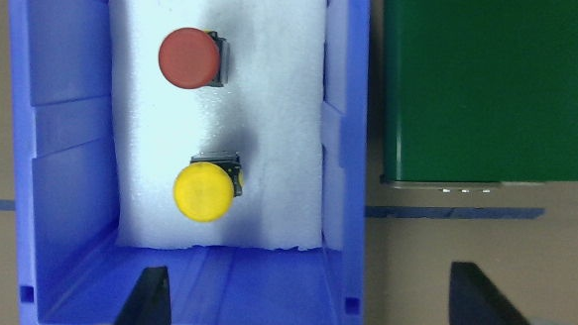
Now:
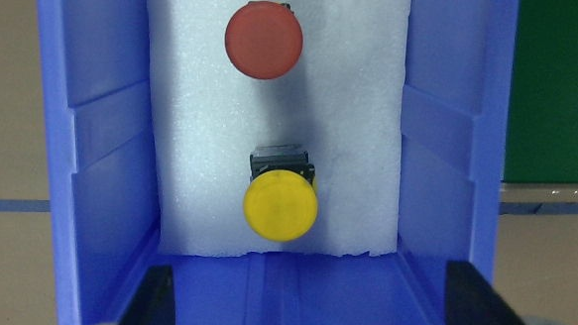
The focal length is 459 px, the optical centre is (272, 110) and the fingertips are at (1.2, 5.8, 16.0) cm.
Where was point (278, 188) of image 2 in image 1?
[200, 176]
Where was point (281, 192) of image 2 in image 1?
[202, 179]
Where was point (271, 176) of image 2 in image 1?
[194, 167]
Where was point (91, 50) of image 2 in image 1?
[56, 65]
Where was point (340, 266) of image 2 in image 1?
[273, 258]
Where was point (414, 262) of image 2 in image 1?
[332, 254]
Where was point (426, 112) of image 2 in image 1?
[330, 121]
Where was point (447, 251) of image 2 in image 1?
[339, 242]
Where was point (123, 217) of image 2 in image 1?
[82, 208]
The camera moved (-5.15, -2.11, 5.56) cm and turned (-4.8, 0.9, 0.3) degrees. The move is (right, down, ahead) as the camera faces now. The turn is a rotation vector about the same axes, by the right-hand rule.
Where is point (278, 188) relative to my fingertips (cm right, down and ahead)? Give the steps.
In image 1: (200, 176)
Lens distortion: small
With the camera's turn undone = (200, 176) rotated by (4.8, -0.9, -0.3) degrees = (193, 138)
Shift in x = 193 - 278 = -85 px
Pixels from centre = 193 - 272 = -79 px
Depth = (focal length × move right - pixels from centre × move ahead) / shift = (459 × (-5.15) - (-79) × 5.56) / (-85) = (-2363.85 - (-439.24)) / (-85) = -1924.61 / (-85) = 22.6 cm
Right of the camera = (x - centre x) × depth / focal length = (278 - 272) × 22.6 / 459 = 0.3 cm
Down from the camera = (y - centre y) × depth / focal length = (188 - 110) × 22.6 / 459 = 3.8 cm
Offset = (right, down, depth) - fingertips = (0.3, 3.8, 22.6) - (1.2, 5.8, 16.0) = (-0.9, -2.0, 6.6) cm
Between the fingers? no
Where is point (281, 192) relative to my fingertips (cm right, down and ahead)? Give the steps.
In image 1: (202, 179)
Lens distortion: small
With the camera's turn undone = (202, 179) rotated by (4.8, -0.9, -0.3) degrees = (196, 141)
Shift in x = 196 - 281 = -85 px
Pixels from centre = 196 - 272 = -76 px
Depth = (focal length × move right - pixels from centre × move ahead) / shift = (459 × (-5.15) - (-76) × 5.56) / (-85) = (-2363.85 - (-422.56)) / (-85) = -1941.29 / (-85) = 22.8 cm
Right of the camera = (x - centre x) × depth / focal length = (281 - 272) × 22.8 / 459 = 0.4 cm
Down from the camera = (y - centre y) × depth / focal length = (192 - 110) × 22.8 / 459 = 4.1 cm
Offset = (right, down, depth) - fingertips = (0.4, 4.1, 22.8) - (1.2, 5.8, 16.0) = (-0.8, -1.7, 6.8) cm
Between the fingers? no
